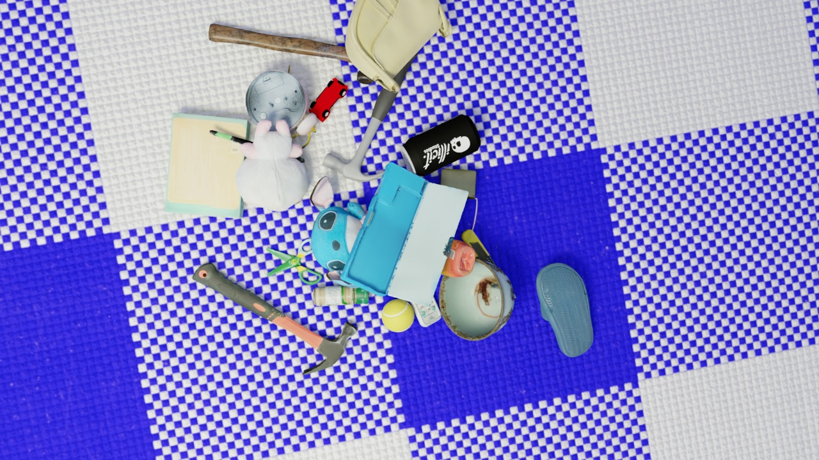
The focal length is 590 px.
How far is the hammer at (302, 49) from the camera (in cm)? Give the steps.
Edges: (208, 35), (373, 82)
True size across the line of sight ≈ 33.9 cm
Apparent size = √((373 - 208)² + (82 - 35)²) = 172 px
Depth = focal length × true size / apparent size = 590 × 33.9 / 172 = 116.3 cm
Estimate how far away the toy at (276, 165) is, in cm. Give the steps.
Edges: (268, 119), (268, 210)
True size across the line of sight ≈ 17.2 cm
Apparent size = 210 - 119 = 91 px
Depth = focal length × true size / apparent size = 590 × 17.2 / 91 = 111.5 cm
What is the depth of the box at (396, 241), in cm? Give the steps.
Edges: (427, 180), (382, 296)
True size across the line of sight ≈ 23.4 cm
Apparent size = √((427 - 382)² + (296 - 180)²) = 124 px
Depth = focal length × true size / apparent size = 590 × 23.4 / 124 = 111.3 cm
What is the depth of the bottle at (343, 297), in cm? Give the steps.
Edges: (311, 296), (368, 294)
True size across the line of sight ≈ 11.4 cm
Apparent size = √((368 - 311)² + (296 - 294)²) = 57 px
Depth = focal length × true size / apparent size = 590 × 11.4 / 57 = 118.0 cm
